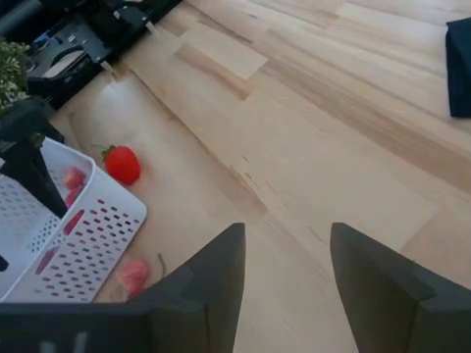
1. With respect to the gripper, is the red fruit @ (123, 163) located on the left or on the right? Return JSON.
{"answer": "left"}
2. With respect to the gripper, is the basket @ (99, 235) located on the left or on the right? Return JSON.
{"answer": "left"}
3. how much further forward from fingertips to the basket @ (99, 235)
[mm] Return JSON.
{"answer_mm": 175}
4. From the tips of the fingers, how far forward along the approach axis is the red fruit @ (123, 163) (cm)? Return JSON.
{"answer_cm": 26.7}
